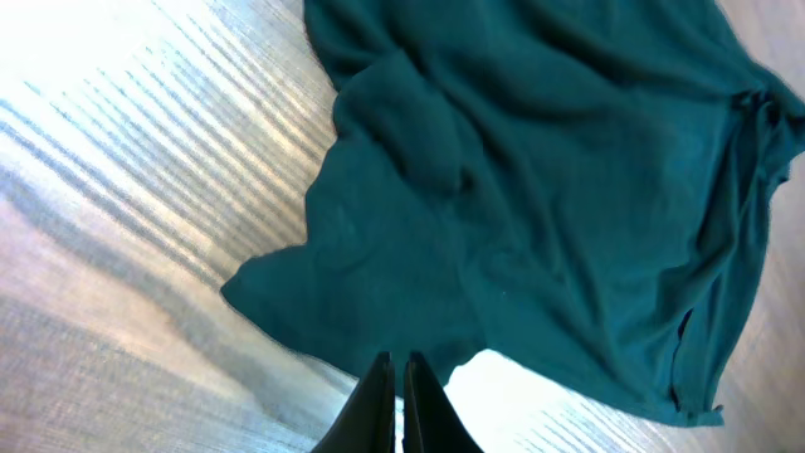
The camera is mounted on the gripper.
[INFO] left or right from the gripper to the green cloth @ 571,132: right
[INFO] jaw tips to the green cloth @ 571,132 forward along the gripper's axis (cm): 23.8
